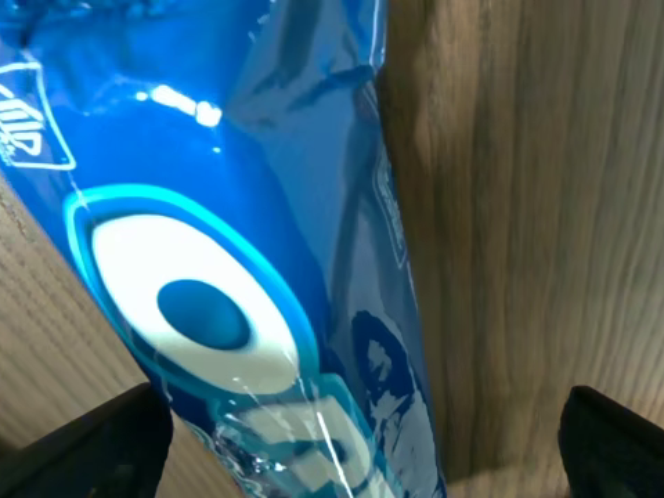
- What is the depth value of the spot at pixel (533,350) in millimetres? No need to be exact.
- It's roughly 130 mm from the lens.
- Depth reading at the spot at pixel (551,376) in millimetres? No need to be exact.
- Around 139 mm.
- Quick one: depth of the spot at pixel (555,139) in millimetres? No need to be exact.
- The depth is 91 mm.
- Need depth of the spot at pixel (620,127) from the camera. Report lengths in millimetres. No need to be exact.
- The camera is 93 mm from the spot at pixel (620,127).
- What's the z-distance of the spot at pixel (388,271) from the camera in millimetres? No need to be exact.
- Looks like 65 mm.
